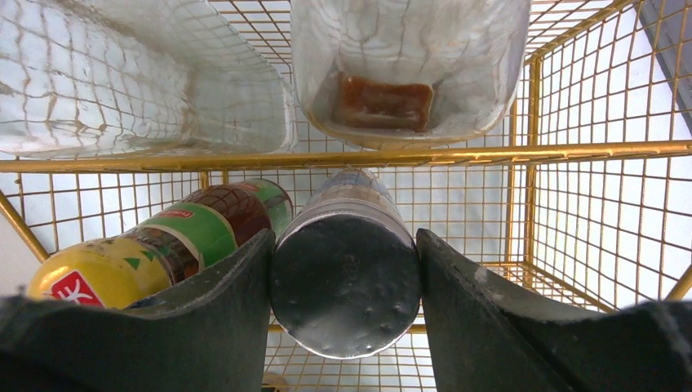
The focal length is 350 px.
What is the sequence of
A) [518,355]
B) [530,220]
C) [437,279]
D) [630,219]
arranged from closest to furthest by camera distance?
1. [518,355]
2. [437,279]
3. [530,220]
4. [630,219]

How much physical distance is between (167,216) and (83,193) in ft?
0.869

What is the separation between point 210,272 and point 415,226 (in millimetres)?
230

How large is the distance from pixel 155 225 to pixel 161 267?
26mm

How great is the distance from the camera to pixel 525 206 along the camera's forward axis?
287 mm

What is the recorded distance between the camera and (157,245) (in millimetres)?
105

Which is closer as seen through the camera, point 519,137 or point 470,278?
point 470,278

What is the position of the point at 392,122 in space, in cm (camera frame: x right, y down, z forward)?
(1.0, -1.7, 8.1)

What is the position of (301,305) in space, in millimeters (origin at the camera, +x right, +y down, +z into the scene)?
(-15, 34, 110)

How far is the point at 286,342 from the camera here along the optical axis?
32.8 centimetres

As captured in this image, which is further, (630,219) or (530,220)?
(630,219)

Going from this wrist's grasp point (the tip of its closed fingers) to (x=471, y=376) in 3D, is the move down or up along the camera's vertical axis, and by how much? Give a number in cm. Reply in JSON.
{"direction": "down", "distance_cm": 2.7}

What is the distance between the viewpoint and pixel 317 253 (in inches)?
4.15

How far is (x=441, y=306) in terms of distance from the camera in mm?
111

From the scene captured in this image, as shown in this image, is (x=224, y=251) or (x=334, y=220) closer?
(x=334, y=220)

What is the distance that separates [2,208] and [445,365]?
0.536ft

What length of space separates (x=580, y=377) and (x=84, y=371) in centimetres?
6.9

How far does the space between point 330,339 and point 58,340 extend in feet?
0.265

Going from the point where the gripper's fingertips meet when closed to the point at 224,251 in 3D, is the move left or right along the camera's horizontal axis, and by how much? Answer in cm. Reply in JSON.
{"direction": "left", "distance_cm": 4.7}

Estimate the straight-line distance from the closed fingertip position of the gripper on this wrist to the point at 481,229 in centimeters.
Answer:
19.1

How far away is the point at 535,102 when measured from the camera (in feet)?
0.850

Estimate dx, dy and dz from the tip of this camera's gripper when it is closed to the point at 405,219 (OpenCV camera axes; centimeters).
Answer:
(5.0, 0.2, 15.5)

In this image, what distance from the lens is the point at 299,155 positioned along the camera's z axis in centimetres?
10.5

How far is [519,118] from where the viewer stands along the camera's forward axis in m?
0.279

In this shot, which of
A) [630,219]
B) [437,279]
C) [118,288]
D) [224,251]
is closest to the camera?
[118,288]

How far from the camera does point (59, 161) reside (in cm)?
11.0

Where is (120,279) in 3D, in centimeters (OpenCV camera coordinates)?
(-5.8, 2.1, 8.8)
